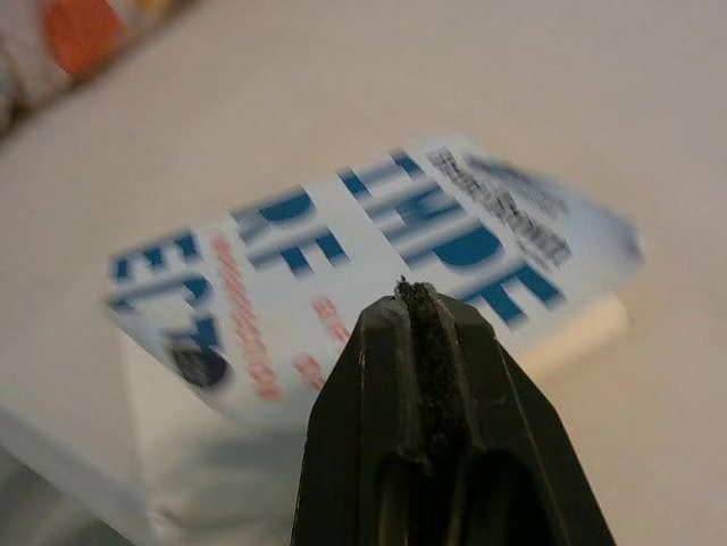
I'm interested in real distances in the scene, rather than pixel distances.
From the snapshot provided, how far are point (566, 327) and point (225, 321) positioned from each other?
0.371 ft

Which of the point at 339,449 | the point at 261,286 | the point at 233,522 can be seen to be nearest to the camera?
the point at 339,449

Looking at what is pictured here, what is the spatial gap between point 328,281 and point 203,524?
3.34 inches

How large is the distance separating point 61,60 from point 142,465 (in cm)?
20.8

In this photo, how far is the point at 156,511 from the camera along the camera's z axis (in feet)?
0.47

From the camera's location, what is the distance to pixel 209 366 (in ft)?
0.49

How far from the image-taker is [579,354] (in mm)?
141

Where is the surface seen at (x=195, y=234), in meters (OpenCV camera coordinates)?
(-0.067, -0.012, 0.179)

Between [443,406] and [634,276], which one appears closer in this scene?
[443,406]

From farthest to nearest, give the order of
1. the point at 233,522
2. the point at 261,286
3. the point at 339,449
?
1. the point at 261,286
2. the point at 233,522
3. the point at 339,449

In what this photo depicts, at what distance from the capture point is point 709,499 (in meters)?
0.12

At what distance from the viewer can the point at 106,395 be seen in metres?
0.15

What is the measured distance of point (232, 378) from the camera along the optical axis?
14.7 cm

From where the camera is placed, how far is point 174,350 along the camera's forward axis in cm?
15.4

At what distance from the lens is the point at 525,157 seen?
187mm

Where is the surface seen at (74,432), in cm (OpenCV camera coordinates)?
(-9.5, 5.4, 14.8)

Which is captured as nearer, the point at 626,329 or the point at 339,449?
the point at 339,449

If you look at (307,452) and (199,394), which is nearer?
(307,452)

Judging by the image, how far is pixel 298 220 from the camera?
0.589ft

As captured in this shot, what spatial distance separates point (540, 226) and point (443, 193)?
0.126 feet

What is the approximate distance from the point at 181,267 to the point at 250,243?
2.7cm

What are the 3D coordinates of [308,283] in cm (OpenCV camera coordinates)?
(-2.1, 0.7, 16.4)

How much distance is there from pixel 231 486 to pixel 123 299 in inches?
3.11
